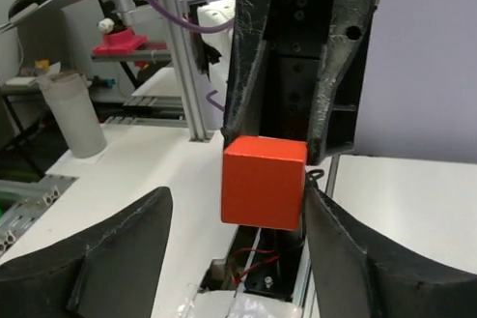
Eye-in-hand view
- What's the horizontal offset of the red-orange block from the tool tip in this view?
- right: 1.0 centimeters
